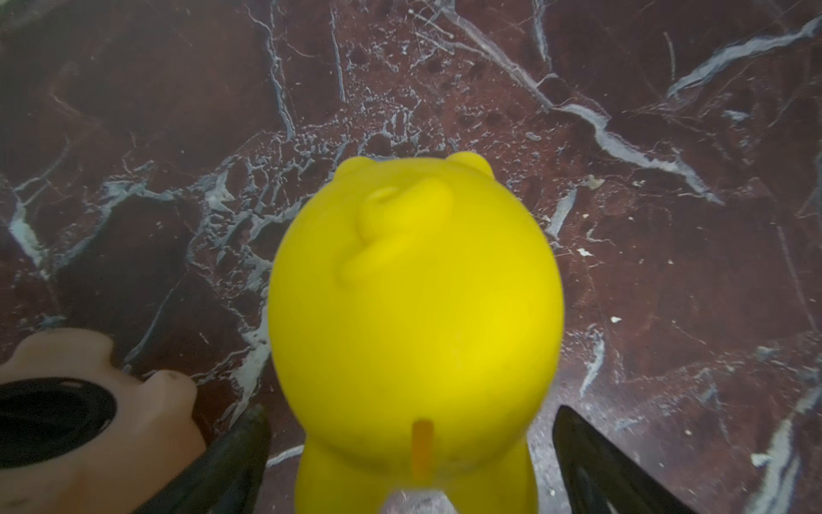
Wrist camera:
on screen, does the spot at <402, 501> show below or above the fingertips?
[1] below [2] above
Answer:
[1] below
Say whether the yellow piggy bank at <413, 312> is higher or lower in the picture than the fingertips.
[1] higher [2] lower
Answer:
[1] higher
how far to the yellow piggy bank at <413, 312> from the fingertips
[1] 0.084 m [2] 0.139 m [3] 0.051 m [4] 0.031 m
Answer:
[3] 0.051 m
